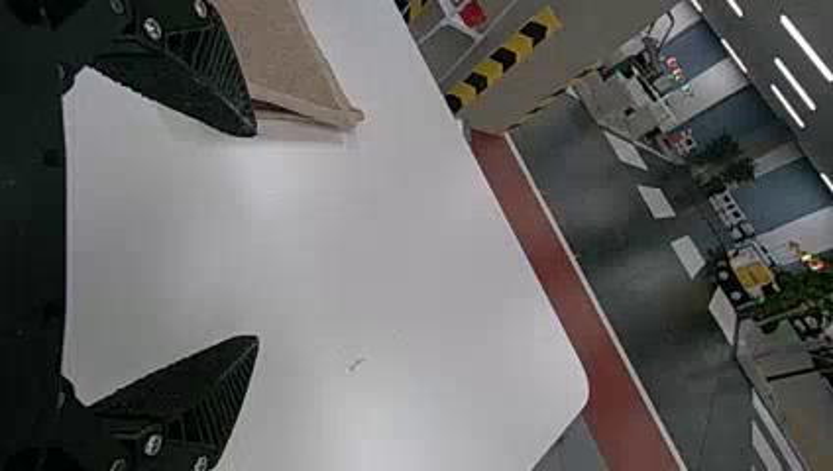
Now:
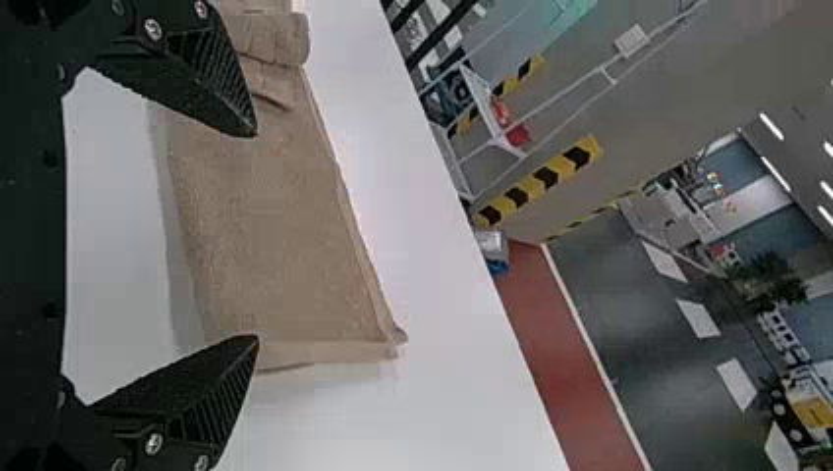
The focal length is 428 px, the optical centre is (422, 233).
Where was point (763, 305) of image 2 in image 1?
[715, 187]
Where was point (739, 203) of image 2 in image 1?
[697, 88]
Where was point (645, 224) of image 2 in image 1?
[606, 115]
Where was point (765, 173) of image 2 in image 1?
[724, 56]
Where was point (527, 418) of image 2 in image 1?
[481, 205]
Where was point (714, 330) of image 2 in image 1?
[669, 212]
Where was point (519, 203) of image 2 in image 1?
[479, 88]
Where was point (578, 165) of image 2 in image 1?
[535, 41]
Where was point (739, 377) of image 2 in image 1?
[690, 251]
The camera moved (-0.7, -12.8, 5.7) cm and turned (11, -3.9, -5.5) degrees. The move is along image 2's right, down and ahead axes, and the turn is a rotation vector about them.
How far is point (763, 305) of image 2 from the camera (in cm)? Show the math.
Same point in image 1: (715, 187)
Lens distortion: small
Corrected for the turn = (715, 187) rotated by (-11, 3.9, 5.5) degrees = (761, 300)
Parallax in y = 300 − 305 = -5 px, too small to triangulate
Estimated depth ≈ 1133.4 cm
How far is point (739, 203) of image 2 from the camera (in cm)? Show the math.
Same point in image 1: (697, 88)
Lens distortion: small
Corrected for the turn = (697, 88) rotated by (-11, 3.9, 5.5) degrees = (737, 198)
Parallax in y = 198 − 203 = -5 px, too small to triangulate
Estimated depth ≈ 953.1 cm
